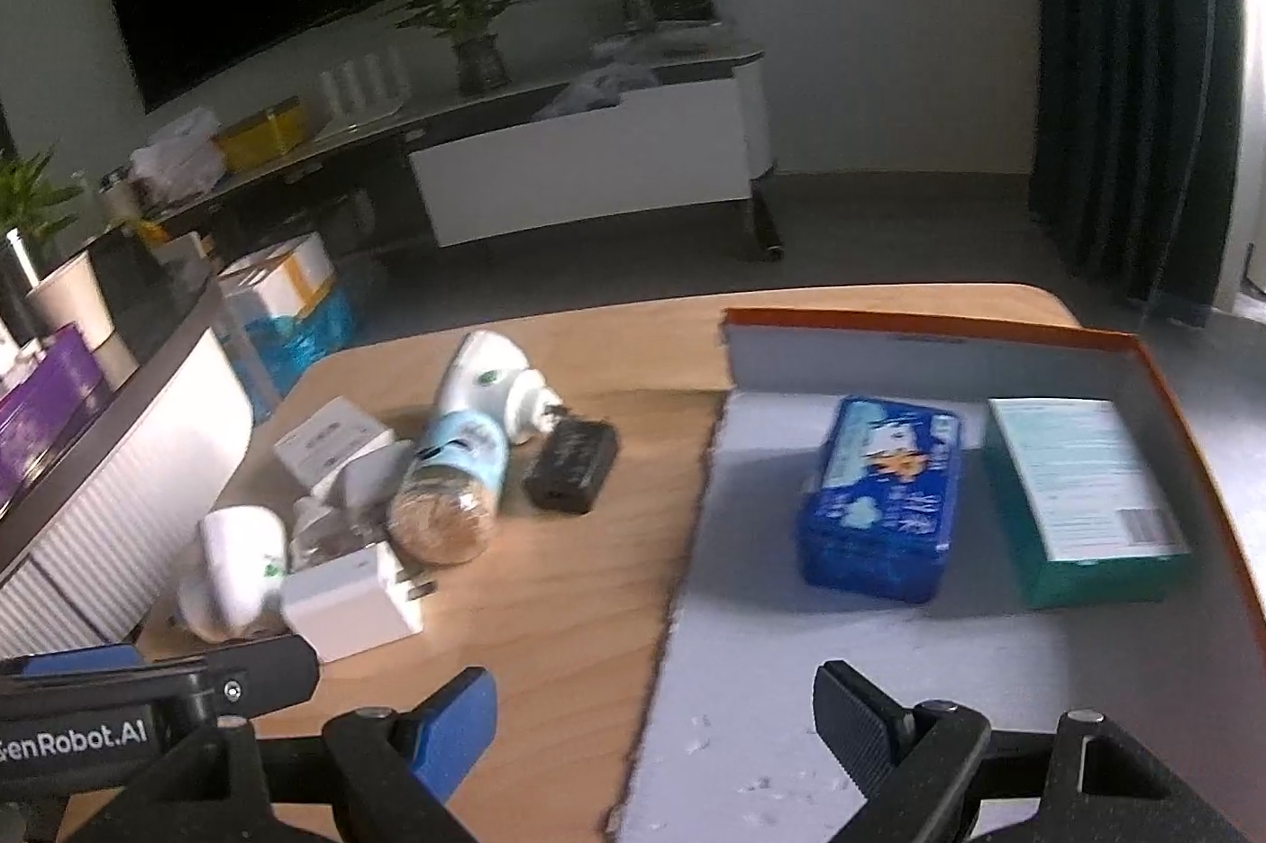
[request] To carry something from the white charger cube located at (x=350, y=601) over to the black adapter located at (x=574, y=466), which direction in the camera image does the arm travel, left or right?
[reply] Right
[request] If fog creeps into the image from the top edge, which of the black adapter located at (x=574, y=466) or the white charger cube located at (x=350, y=601) is swallowed first?
[reply] The black adapter
[request] After rotating the image 180 degrees, would the white charger cube located at (x=350, y=601) be shown higher than the black adapter located at (x=574, y=466)?
[reply] Yes
[request] If the image were flipped so that up becomes down, which side of the black adapter located at (x=574, y=466) would the white charger cube located at (x=350, y=601) be on, right or left?
[reply] Left
